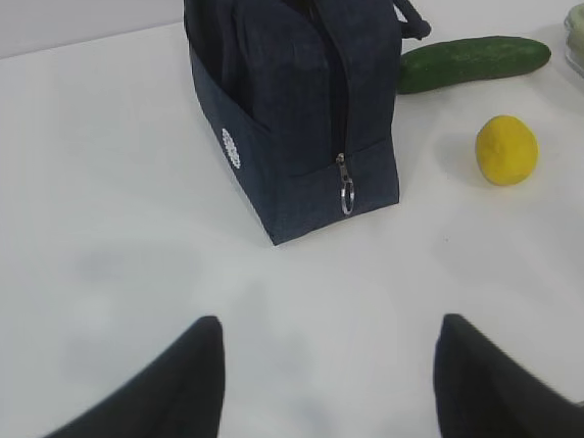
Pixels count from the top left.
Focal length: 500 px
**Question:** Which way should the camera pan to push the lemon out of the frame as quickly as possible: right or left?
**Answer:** left

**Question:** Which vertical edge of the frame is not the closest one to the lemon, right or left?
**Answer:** left

